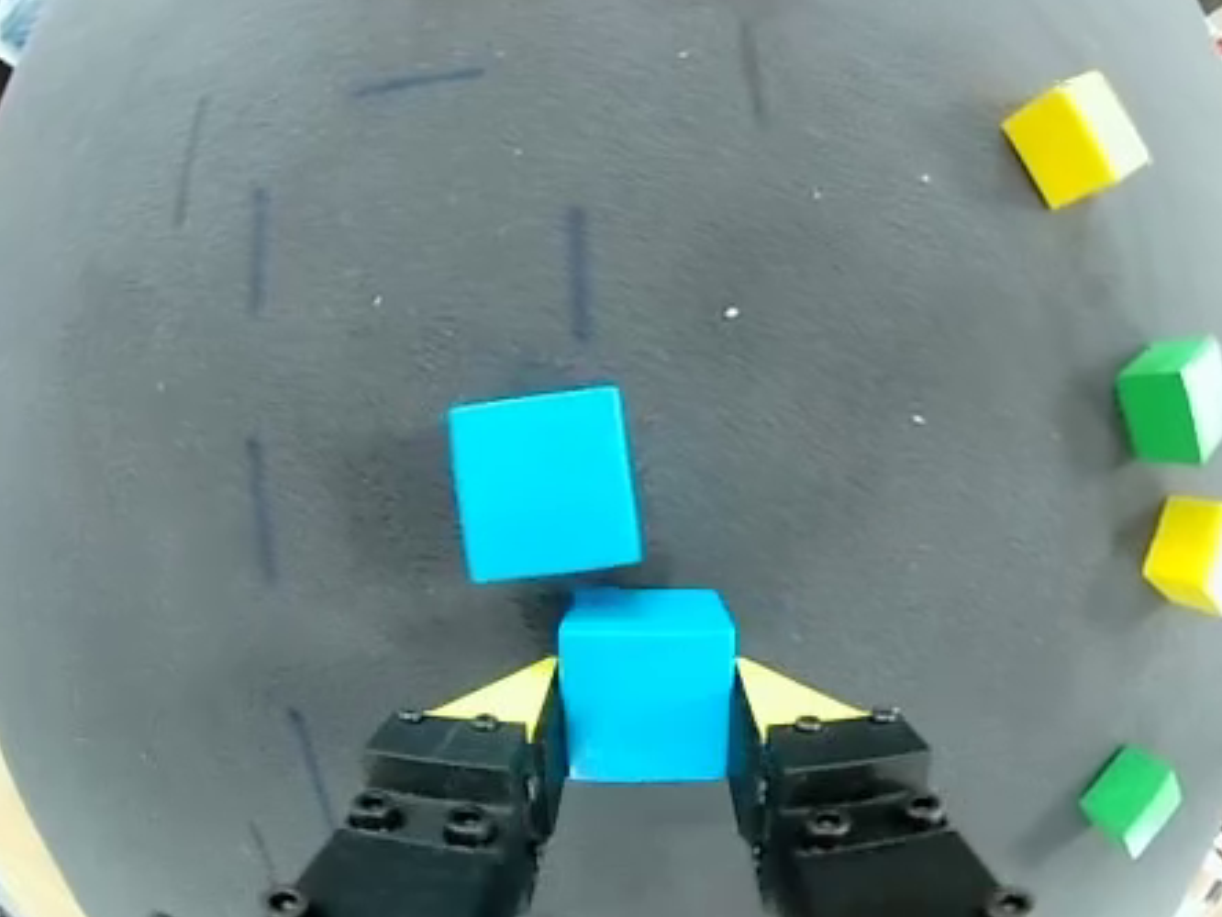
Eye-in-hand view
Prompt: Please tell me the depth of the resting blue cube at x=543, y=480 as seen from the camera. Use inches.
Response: Maybe 3.7 inches.

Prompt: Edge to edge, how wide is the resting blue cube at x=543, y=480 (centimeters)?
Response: It's about 3.1 centimeters across.

